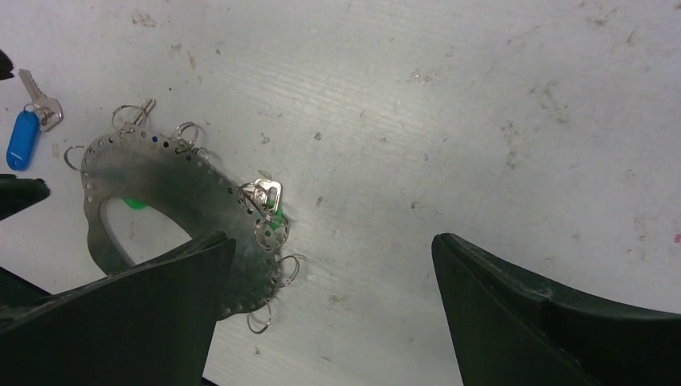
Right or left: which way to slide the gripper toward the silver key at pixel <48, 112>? Left
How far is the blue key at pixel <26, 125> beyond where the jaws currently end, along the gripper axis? 131 millimeters
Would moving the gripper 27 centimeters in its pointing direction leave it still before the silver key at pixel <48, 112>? No
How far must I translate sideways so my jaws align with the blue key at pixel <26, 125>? 239 millimeters left
